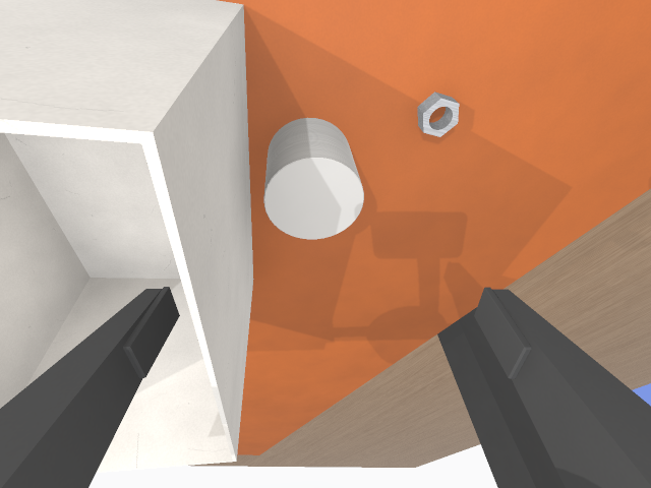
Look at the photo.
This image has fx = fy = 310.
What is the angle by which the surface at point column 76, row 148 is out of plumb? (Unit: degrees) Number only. 90
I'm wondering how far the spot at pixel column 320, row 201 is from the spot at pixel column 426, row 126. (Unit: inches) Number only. 2.5
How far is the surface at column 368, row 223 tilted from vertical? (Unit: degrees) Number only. 90
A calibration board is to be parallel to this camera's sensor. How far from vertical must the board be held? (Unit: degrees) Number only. 46
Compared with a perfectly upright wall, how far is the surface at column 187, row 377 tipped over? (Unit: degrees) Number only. 0
